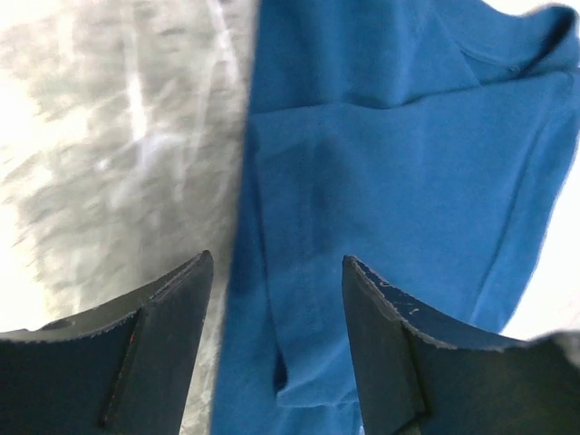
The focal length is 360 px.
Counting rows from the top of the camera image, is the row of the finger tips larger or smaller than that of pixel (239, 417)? Smaller
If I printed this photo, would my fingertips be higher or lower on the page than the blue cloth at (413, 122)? Lower
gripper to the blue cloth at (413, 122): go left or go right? Right
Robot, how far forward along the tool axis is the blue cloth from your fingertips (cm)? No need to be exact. About 6 cm
